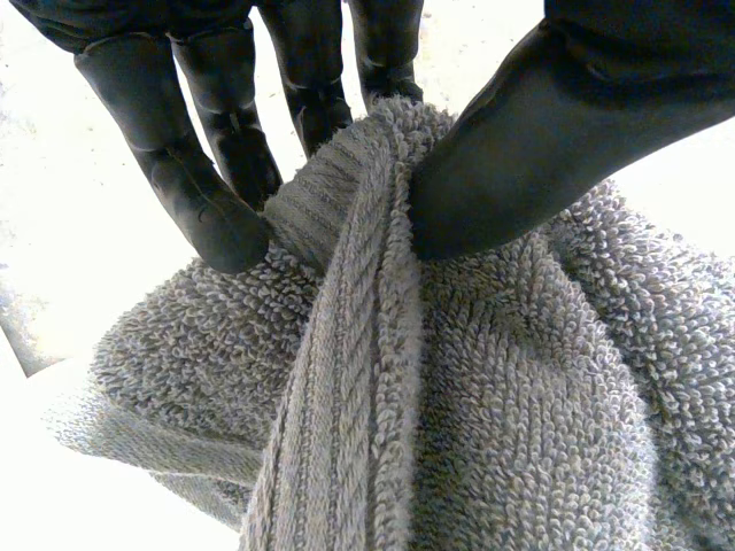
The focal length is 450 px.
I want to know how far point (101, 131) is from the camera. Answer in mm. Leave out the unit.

531

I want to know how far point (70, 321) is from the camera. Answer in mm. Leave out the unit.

578

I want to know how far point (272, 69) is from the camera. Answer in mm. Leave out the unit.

556

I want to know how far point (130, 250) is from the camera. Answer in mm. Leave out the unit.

572

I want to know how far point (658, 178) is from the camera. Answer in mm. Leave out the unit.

724

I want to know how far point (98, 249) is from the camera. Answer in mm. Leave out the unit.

563

